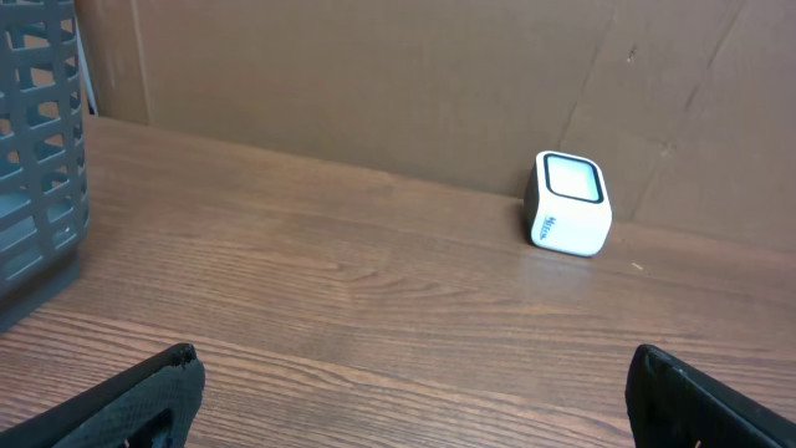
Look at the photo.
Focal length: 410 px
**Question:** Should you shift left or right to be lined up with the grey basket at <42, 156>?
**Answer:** Left.

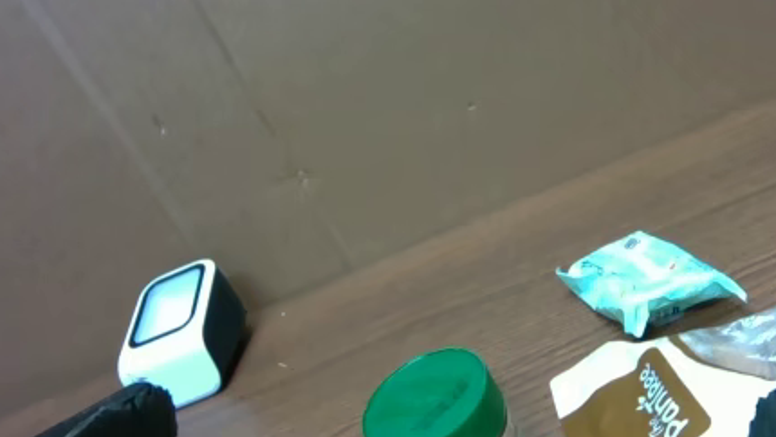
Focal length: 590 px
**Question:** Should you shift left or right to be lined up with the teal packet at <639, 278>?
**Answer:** Right.

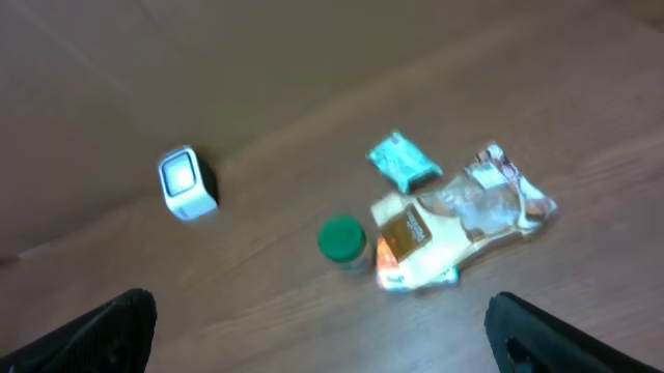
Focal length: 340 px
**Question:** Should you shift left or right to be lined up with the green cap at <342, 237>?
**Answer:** Right.

